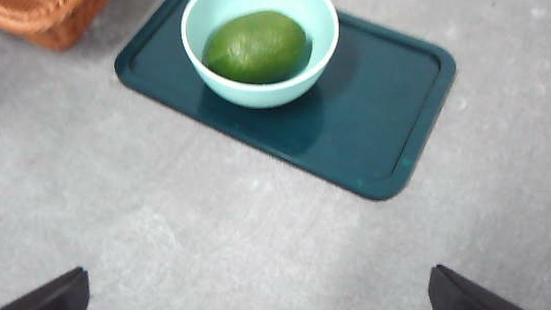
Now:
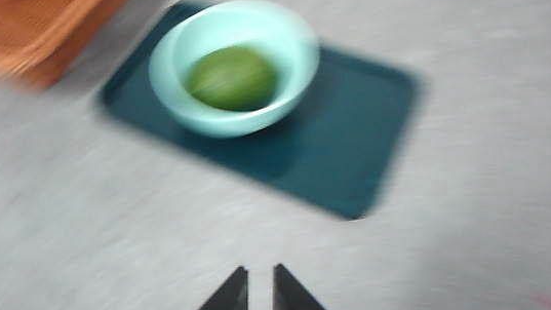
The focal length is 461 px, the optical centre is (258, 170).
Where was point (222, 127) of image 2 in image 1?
[247, 97]
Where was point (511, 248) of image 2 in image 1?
[539, 235]
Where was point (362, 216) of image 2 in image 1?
[387, 196]
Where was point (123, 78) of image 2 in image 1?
[143, 43]
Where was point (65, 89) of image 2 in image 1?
[82, 52]
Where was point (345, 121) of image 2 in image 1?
[372, 97]
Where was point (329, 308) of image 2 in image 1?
[351, 287]
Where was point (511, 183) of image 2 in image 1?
[541, 168]
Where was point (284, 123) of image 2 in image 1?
[307, 98]
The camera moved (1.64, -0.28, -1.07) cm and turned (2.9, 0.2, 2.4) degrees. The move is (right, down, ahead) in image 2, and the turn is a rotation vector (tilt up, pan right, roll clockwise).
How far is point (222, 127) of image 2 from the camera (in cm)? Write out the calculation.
In image 1: (247, 97)
Lens distortion: small
Corrected for the turn = (247, 97) rotated by (-2.9, -0.2, -2.4) degrees = (243, 121)
Parallax in x = 243 − 222 = 21 px
Pixels from centre = 243 − 258 = -15 px
Depth = (focal length × move right − pixels from centre × move ahead) / parallax = (461 × 1.64 − (-15) × (-1.07)) / 21 = (756.04 − 16.05) / 21 = 739.99 / 21 = 35.2 cm
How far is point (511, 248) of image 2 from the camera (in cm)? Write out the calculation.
In image 1: (539, 235)
Lens distortion: small
Corrected for the turn = (539, 235) rotated by (-2.9, -0.2, -2.4) degrees = (542, 247)
Parallax in x = 542 − 511 = 31 px
Pixels from centre = 542 − 258 = 284 px
Depth = (focal length × move right − pixels from centre × move ahead) / parallax = (461 × 1.64 − 284 × (-1.07)) / 31 = (756.04 − (-303.88)) / 31 = 1059.92 / 31 = 34.2 cm
